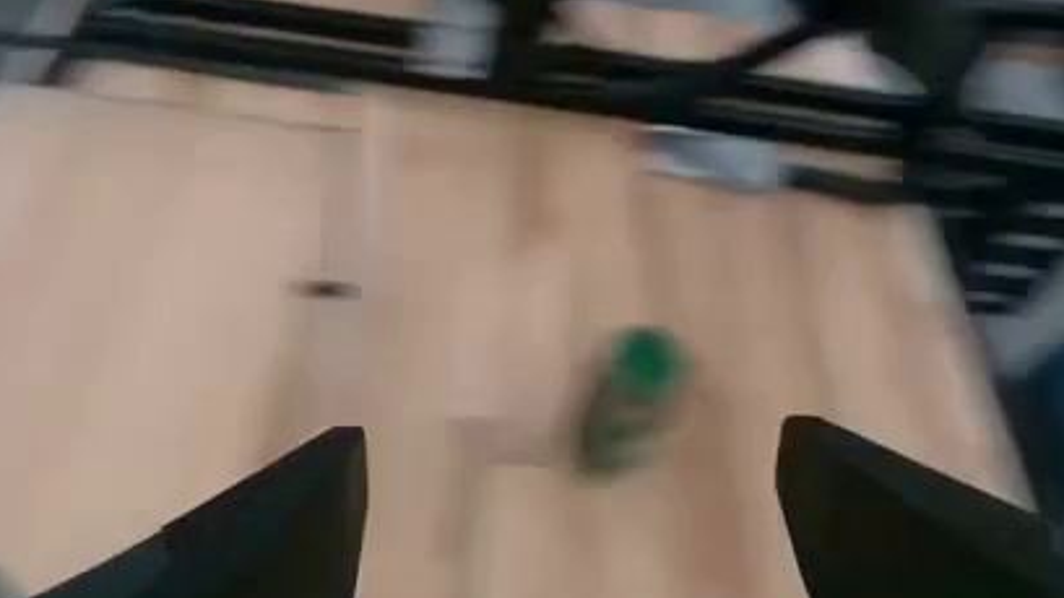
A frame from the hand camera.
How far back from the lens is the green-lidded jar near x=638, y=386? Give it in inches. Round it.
18 inches
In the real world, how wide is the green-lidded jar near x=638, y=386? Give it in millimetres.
44 millimetres
